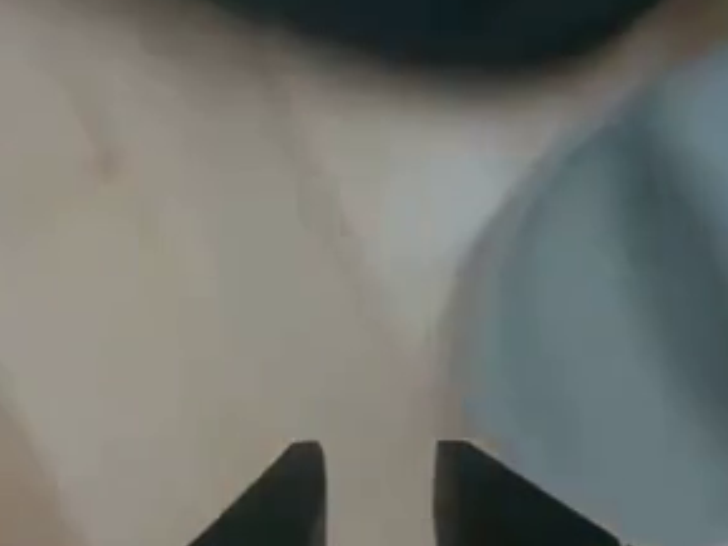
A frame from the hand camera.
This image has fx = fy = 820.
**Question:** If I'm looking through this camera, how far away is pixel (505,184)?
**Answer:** Roughly 21 centimetres

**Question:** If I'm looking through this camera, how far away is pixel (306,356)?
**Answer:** Roughly 20 centimetres

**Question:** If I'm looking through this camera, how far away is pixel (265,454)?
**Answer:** Roughly 20 centimetres

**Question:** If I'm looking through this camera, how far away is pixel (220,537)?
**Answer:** Roughly 7 centimetres

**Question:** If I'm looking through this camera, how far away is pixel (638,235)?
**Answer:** Roughly 19 centimetres

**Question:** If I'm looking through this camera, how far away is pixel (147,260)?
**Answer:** Roughly 21 centimetres

